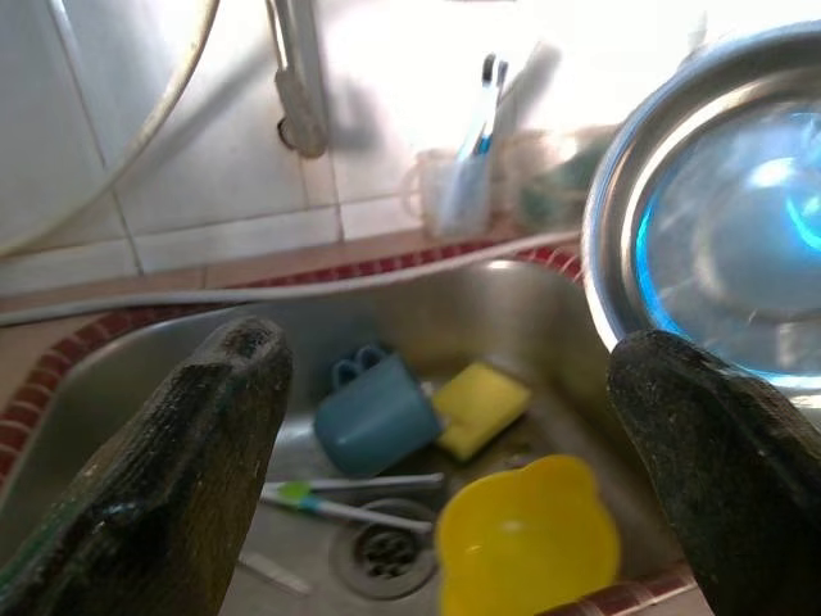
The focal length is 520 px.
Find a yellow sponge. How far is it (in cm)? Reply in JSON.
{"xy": [481, 408], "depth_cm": 47.8}
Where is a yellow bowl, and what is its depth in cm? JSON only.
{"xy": [526, 546], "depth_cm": 33.0}
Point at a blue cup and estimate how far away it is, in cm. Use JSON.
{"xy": [370, 411], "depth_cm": 41.4}
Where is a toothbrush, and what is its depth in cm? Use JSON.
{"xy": [366, 513], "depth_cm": 40.4}
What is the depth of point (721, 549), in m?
0.071
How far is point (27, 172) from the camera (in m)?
0.416
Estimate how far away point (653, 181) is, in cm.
19.9
